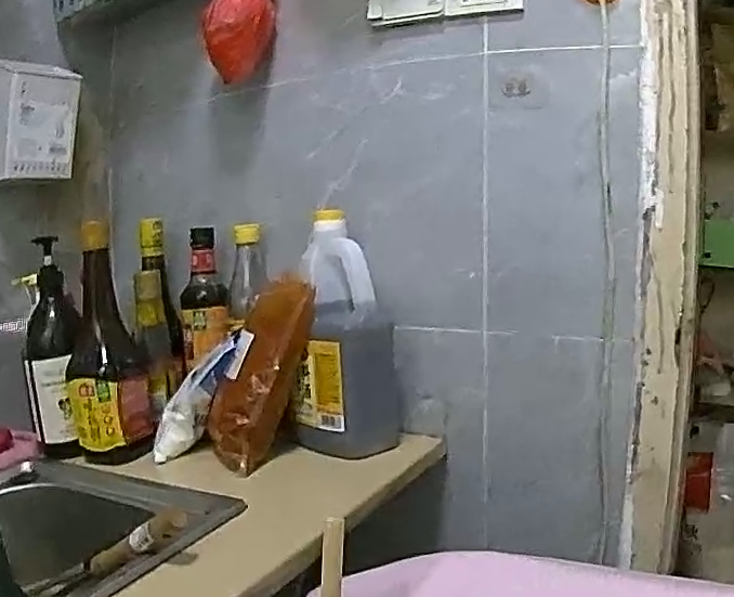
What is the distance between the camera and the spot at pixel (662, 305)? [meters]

The camera is 0.613 meters from the spot at pixel (662, 305).

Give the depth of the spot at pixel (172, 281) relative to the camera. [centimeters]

I'd say 90.1 centimeters.

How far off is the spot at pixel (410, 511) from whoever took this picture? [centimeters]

It's 75.8 centimeters away.

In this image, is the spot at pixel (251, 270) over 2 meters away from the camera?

No

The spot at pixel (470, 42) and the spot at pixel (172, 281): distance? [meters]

roughly 0.497 meters

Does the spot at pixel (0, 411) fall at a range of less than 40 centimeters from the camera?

No

